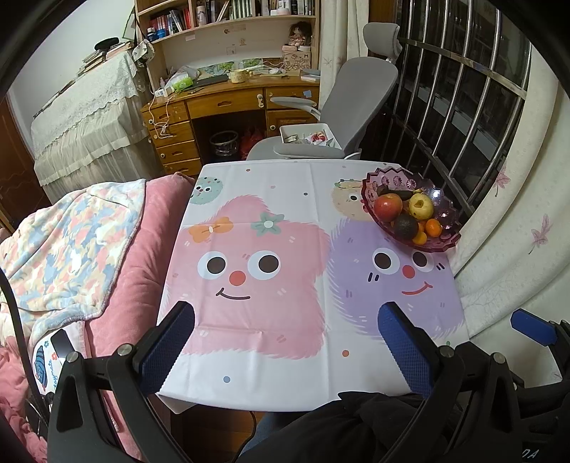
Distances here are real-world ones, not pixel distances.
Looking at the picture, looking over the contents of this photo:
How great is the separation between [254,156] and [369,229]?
728mm

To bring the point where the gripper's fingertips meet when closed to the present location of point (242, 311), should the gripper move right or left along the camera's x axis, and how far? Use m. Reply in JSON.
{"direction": "left", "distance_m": 0.077}

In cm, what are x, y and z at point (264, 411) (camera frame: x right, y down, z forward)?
(-3.2, 28.3, 28.6)

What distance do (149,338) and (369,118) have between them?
0.773 meters

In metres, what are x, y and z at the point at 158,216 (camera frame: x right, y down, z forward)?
(-0.458, -0.093, 0.708)

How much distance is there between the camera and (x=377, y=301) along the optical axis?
390mm

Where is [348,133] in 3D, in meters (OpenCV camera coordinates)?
(0.244, -0.404, 0.725)

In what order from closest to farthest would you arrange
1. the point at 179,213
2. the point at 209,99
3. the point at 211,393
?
the point at 211,393 < the point at 179,213 < the point at 209,99

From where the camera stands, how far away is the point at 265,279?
427 mm

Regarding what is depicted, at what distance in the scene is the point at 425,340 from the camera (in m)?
0.071

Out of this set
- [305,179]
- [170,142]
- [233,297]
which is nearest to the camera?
[233,297]

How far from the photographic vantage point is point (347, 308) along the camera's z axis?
0.387m

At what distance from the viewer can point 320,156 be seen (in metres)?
0.651

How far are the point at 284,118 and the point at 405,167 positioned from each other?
2.650ft

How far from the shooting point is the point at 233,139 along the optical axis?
163.1cm

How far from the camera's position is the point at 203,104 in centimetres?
108.4

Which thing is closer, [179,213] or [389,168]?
[389,168]

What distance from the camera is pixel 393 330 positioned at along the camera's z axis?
90mm

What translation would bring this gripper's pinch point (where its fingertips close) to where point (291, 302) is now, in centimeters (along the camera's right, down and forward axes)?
(1.5, 7.9, 26.7)

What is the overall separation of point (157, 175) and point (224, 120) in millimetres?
699

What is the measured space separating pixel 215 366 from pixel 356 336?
0.846 feet

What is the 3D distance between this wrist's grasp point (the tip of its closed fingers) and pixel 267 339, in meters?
0.269

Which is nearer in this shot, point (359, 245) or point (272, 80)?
point (359, 245)

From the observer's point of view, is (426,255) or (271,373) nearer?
(271,373)

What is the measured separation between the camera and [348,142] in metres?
0.709

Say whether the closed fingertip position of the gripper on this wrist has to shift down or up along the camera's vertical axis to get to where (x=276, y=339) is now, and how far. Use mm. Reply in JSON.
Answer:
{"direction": "down", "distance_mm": 138}

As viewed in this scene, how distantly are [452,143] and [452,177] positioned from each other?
112 millimetres
